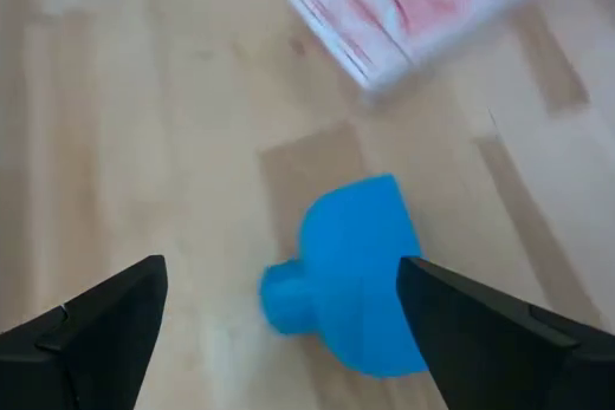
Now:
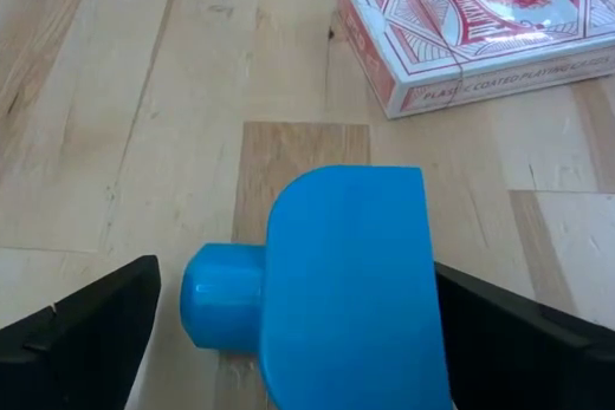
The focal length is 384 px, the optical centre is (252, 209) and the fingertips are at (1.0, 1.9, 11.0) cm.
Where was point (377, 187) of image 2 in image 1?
[368, 202]
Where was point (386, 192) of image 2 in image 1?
[375, 204]
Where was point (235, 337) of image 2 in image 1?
[305, 325]
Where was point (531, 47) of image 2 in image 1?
[462, 20]
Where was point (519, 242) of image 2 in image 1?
[494, 186]
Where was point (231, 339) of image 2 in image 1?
[302, 327]
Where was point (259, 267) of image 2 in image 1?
[306, 278]
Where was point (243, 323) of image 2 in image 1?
[305, 314]
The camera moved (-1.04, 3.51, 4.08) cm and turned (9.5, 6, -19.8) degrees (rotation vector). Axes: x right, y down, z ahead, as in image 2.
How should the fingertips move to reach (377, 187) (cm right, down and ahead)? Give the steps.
Match in image 1: (368, 202)
Lens distortion: small
With the camera's turn undone = (368, 202) rotated by (-9.5, -6, 19.8) degrees = (312, 297)
Disparity in y = 297 - 187 = 110 px
Pixels from centre = 297 - 209 = 88 px
Depth = (focal length * move down - pixels from centre * move ahead) / disparity = (384 * 3.51 - 88 * 4.08) / 110 = (1347.84 - 359.04) / 110 = 988.8 / 110 = 9.0 cm
Right of the camera = (x - centre x) * depth / focal length = (377 - 252) * 9.0 / 384 = 2.9 cm
Down from the camera = (y - centre y) * depth / focal length = (187 - 209) * 9.0 / 384 = -0.5 cm
Offset = (right, down, depth) - fingertips = (2.9, -0.5, 9.0) - (1.0, 1.9, 11.0) = (1.9, -2.4, -2.0) cm
Would the fingertips close on that exact spot? no
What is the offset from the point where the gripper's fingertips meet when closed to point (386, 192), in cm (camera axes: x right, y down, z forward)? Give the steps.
Match in image 1: (375, 204)
Lens distortion: small
With the camera's turn undone = (375, 204) rotated by (-9.5, -6, 19.8) degrees = (318, 301)
Disparity in y = 301 - 192 = 109 px
Pixels from centre = 301 - 209 = 92 px
Depth = (focal length * move down - pixels from centre * move ahead) / disparity = (384 * 3.51 - 92 * 4.08) / 109 = (1347.84 - 375.36) / 109 = 972.48 / 109 = 8.9 cm
Right of the camera = (x - centre x) * depth / focal length = (386 - 252) * 8.9 / 384 = 3.1 cm
Down from the camera = (y - centre y) * depth / focal length = (192 - 209) * 8.9 / 384 = -0.4 cm
Offset = (right, down, depth) - fingertips = (3.1, -0.4, 8.9) - (1.0, 1.9, 11.0) = (2.1, -2.3, -2.1) cm
Would the fingertips close on that exact spot? no
